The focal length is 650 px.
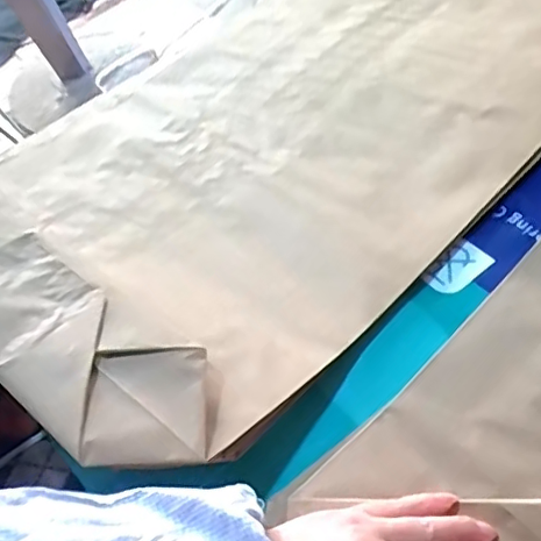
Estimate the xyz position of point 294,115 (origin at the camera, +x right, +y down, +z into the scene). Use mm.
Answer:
(23, -135, 601)

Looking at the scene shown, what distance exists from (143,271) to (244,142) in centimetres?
16.3

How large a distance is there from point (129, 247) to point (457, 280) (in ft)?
0.83

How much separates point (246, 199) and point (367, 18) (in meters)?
0.25

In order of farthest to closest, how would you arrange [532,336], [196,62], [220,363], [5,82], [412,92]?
[5,82], [196,62], [412,92], [220,363], [532,336]

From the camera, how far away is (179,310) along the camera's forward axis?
1.518 ft

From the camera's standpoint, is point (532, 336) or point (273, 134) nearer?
point (532, 336)

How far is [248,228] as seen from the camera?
51.6 centimetres

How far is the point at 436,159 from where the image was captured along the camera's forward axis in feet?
1.77

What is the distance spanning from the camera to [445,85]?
585 millimetres

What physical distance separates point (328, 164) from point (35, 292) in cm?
25.2

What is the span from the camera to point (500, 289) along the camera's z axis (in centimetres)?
40.3

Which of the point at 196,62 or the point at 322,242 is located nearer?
the point at 322,242

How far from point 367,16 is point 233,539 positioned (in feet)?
1.76

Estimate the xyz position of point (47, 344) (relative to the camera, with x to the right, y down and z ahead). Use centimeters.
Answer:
(-14.1, 4.9, 42.5)

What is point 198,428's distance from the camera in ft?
1.25

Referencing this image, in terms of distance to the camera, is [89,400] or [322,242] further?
[322,242]

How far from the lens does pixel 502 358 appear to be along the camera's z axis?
38.4cm

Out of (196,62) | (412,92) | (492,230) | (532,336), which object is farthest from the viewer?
(196,62)

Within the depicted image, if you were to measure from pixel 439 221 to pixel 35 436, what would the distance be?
0.42 m

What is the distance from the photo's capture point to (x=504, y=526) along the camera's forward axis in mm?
339

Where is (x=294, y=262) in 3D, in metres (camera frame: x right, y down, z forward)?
(0.019, -0.005, 0.487)

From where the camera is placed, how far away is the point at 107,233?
53.5 cm
